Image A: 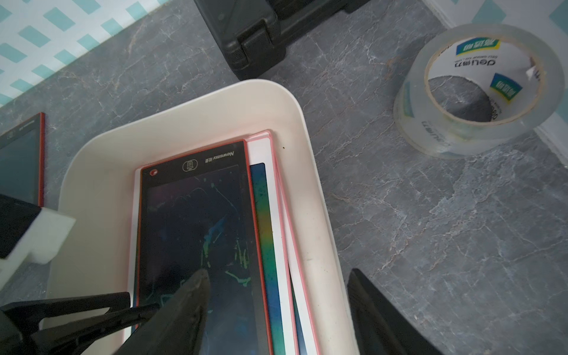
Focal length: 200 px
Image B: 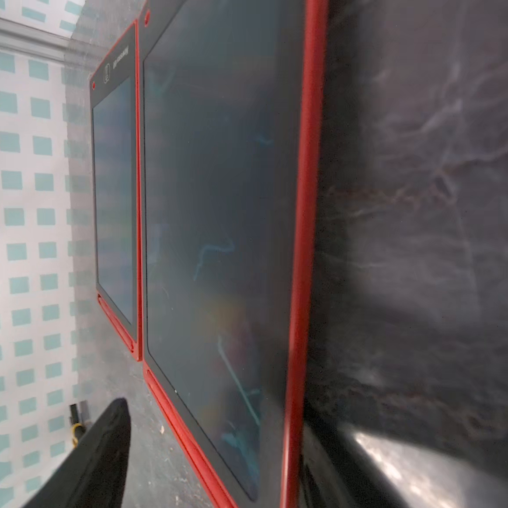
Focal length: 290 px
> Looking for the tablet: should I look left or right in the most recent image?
left
